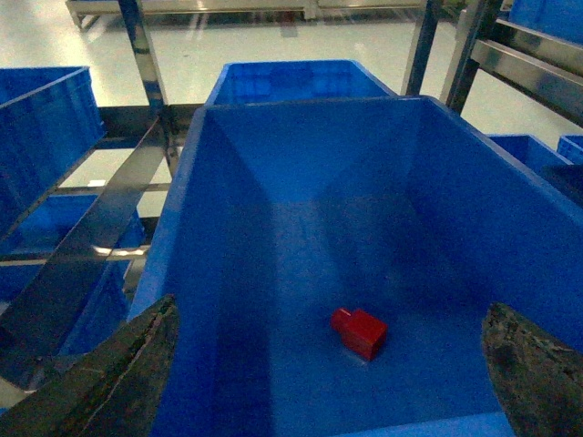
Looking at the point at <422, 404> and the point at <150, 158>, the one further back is the point at <150, 158>.
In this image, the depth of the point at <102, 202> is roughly 22.8 inches.
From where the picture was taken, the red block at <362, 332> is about 14.7 inches away.
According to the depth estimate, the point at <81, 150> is 32.6 inches from the camera.
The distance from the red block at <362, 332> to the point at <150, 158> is 25.1 inches.
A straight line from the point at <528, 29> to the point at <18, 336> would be 38.2 inches long.
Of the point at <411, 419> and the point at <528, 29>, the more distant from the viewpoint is the point at <528, 29>.
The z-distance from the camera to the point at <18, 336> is 14.6 inches.
